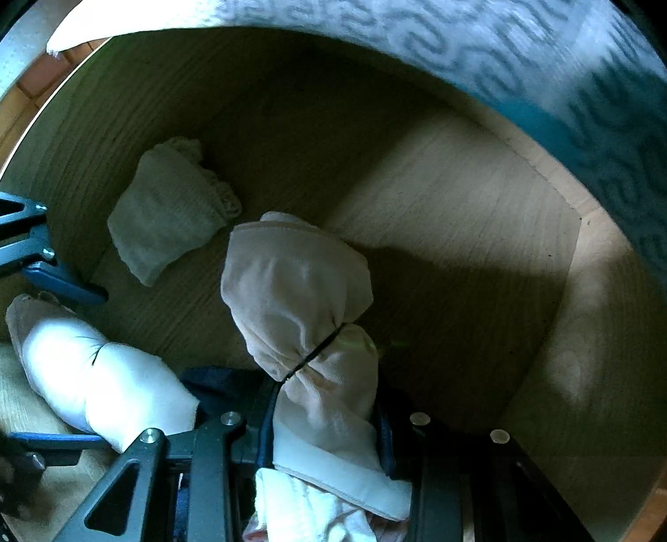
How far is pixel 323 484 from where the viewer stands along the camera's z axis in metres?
0.059

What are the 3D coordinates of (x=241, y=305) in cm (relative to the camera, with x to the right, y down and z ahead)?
(-3.2, 1.2, 9.2)

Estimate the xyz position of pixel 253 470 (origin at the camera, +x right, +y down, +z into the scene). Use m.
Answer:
(-0.022, 0.056, 0.059)

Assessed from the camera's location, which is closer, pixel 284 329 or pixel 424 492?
pixel 424 492

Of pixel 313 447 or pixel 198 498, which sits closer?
pixel 198 498

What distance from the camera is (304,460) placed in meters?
0.063

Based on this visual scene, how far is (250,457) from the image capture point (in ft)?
0.198

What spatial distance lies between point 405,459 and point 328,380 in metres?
0.037

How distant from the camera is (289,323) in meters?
0.090

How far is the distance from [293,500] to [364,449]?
0.088 ft

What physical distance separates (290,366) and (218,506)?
0.054 meters

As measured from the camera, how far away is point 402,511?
0.053 metres

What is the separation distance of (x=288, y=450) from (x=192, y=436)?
3.1cm

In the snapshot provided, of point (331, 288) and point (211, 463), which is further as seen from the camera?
point (331, 288)

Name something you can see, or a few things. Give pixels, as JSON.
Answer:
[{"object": "wooden drawer", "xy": [458, 216]}, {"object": "patterned grey-blue fabric", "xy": [503, 39]}]

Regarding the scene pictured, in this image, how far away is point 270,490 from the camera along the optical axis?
57 mm

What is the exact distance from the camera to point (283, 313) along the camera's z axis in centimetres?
8.9

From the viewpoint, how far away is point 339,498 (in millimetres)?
58
